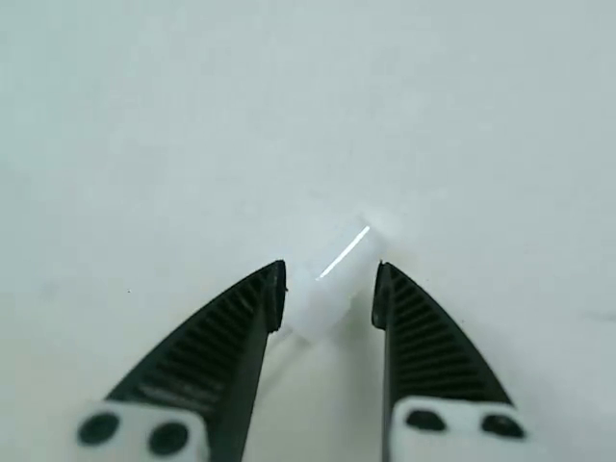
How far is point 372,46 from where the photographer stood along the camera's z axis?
0.18 meters

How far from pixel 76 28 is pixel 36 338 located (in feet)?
0.50

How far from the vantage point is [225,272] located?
0.621 ft

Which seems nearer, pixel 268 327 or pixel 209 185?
pixel 268 327

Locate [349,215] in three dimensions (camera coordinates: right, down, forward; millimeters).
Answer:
(14, -7, 179)

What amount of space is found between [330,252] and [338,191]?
0.03m

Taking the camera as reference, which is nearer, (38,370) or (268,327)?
(268,327)

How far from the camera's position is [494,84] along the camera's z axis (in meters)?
0.17

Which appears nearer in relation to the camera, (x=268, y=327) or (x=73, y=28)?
(x=268, y=327)

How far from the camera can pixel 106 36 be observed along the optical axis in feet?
0.70

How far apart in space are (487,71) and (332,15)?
0.230 ft

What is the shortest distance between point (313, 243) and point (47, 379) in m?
0.14

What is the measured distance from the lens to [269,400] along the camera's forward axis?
0.18m

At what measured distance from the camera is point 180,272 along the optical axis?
193 mm

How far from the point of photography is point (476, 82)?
0.564ft

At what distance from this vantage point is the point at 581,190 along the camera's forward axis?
15.8 cm

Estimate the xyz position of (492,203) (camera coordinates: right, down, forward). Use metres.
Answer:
(0.067, -0.011, 0.167)

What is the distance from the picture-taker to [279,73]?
0.632ft

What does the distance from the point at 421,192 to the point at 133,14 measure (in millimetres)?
161

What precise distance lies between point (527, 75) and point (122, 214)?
181mm

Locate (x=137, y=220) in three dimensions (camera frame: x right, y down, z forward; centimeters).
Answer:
(-8.2, -0.5, 19.9)
